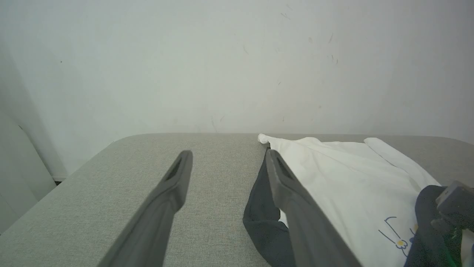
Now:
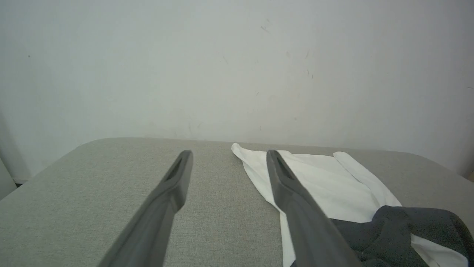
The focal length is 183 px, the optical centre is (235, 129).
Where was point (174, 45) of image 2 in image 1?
[194, 40]
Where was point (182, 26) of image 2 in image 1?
[201, 20]
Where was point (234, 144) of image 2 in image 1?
[261, 135]
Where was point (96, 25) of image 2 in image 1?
[120, 26]
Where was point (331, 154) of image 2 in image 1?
[362, 140]
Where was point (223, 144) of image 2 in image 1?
[248, 135]
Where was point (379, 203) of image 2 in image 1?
[419, 186]
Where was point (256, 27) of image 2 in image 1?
[276, 15]
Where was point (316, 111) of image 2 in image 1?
[341, 97]
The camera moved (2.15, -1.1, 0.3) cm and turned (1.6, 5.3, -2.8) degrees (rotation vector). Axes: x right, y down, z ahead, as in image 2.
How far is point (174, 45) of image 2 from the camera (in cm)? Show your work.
Same point in image 1: (194, 40)
Lens distortion: small
With the camera's turn undone = (194, 40) rotated by (-1.6, -5.3, 2.8) degrees = (181, 42)
Disparity in x = 181 − 174 = 7 px, too small to triangulate
Depth ≈ 56.1 cm
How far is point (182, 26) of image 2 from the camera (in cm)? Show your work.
Same point in image 1: (201, 20)
Lens distortion: small
With the camera's turn undone = (201, 20) rotated by (-1.6, -5.3, 2.8) degrees = (189, 23)
Disparity in x = 189 − 182 = 7 px, too small to triangulate
Depth ≈ 54.0 cm
